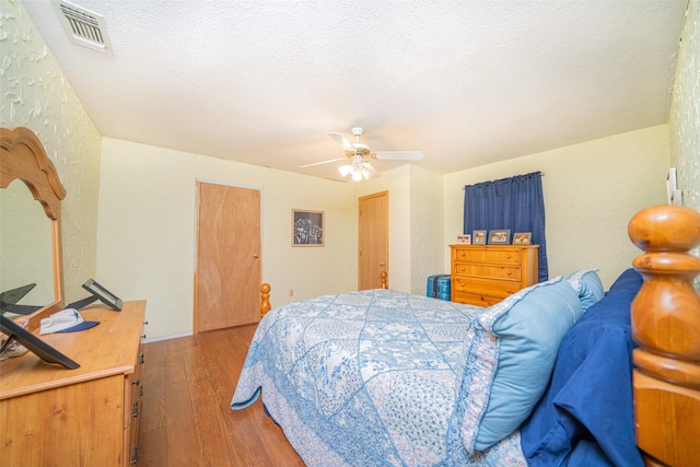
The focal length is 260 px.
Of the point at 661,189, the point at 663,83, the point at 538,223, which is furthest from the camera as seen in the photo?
the point at 538,223

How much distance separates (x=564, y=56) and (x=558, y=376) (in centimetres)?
194

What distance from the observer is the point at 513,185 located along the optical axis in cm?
351

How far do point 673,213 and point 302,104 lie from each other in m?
2.25

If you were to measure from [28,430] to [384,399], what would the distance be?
1182 millimetres

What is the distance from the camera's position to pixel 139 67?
69.1 inches

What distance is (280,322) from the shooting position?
5.93 ft

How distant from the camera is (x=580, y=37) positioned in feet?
4.92

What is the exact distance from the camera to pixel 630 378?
0.56m

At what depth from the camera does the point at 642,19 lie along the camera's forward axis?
4.55 feet

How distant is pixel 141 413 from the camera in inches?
70.4

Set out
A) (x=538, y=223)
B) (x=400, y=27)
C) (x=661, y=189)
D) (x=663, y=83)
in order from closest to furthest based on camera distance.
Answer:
(x=400, y=27) → (x=663, y=83) → (x=661, y=189) → (x=538, y=223)

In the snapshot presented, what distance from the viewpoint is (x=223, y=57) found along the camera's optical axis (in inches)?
65.1

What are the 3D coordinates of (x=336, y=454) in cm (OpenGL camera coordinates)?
(-6, -101, -119)

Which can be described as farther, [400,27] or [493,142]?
[493,142]

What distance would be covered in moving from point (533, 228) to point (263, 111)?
346 centimetres

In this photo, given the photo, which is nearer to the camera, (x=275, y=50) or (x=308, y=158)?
(x=275, y=50)

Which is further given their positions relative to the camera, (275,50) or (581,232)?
(581,232)

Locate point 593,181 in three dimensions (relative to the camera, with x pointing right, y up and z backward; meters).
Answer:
(2.79, 0.60, -2.96)

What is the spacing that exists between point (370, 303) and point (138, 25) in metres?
2.34

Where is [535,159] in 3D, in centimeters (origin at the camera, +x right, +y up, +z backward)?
(244, 98, -340)

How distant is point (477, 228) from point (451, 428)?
3454 millimetres

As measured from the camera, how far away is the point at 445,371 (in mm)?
1078
